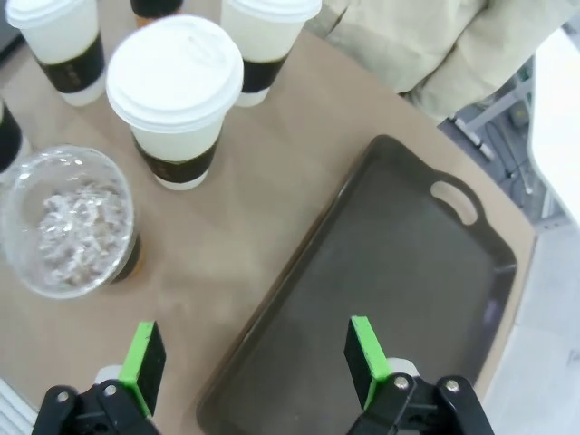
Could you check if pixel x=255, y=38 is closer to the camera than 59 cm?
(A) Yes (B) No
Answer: (A) Yes
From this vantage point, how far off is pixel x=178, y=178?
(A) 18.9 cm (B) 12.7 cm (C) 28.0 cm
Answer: (C) 28.0 cm
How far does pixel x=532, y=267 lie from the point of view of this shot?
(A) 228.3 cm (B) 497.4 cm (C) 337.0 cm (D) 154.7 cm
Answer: (D) 154.7 cm
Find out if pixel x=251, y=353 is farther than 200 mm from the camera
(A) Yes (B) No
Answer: (A) Yes
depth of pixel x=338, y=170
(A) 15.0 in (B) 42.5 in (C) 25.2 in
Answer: (A) 15.0 in
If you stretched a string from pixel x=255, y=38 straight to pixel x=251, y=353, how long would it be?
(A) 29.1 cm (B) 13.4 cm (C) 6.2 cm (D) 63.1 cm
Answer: (A) 29.1 cm
